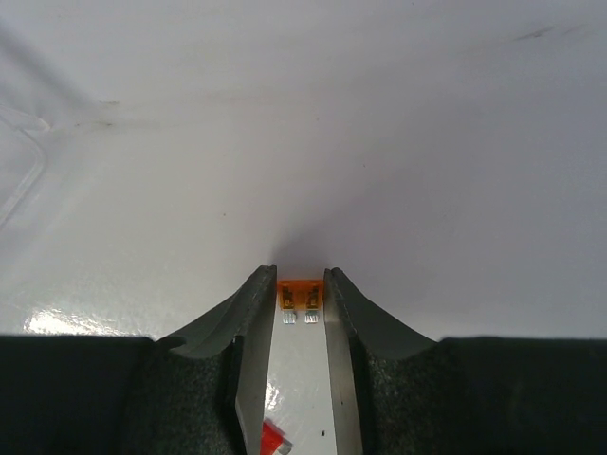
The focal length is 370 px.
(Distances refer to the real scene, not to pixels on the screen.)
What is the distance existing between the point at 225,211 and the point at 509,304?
4.89 inches

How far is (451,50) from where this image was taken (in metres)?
0.136

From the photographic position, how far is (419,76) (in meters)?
0.138

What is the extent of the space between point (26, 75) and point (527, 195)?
197 mm

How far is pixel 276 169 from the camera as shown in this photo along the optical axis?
144 mm

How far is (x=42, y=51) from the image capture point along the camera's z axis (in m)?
0.135

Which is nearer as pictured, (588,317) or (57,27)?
(57,27)

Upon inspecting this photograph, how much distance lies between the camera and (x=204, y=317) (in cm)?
9.1

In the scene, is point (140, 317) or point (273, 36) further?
point (140, 317)

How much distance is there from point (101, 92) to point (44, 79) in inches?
0.85

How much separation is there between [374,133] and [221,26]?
0.068 m

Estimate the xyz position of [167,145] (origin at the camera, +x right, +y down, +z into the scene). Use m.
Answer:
(-0.053, -0.032, 0.142)

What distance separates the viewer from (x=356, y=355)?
2.57 inches

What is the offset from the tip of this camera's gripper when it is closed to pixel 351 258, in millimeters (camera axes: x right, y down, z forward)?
(24, -7, 3)

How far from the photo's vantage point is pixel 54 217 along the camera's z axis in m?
0.148

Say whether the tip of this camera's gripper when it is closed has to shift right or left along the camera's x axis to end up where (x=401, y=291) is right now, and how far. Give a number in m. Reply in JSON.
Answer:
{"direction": "right", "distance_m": 0.045}

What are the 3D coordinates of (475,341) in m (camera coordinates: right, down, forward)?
(0.016, 0.010, 0.034)

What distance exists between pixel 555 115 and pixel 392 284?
3.55 inches

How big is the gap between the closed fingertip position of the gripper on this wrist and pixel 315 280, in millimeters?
10

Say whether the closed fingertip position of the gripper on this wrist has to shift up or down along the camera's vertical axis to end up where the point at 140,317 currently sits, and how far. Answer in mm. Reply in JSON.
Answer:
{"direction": "down", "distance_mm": 19}

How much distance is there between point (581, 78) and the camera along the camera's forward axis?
138 mm

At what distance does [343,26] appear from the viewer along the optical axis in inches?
5.27

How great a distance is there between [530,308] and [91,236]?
0.604 feet

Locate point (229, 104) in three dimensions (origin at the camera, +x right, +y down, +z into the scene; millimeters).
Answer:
(-29, -47, 139)
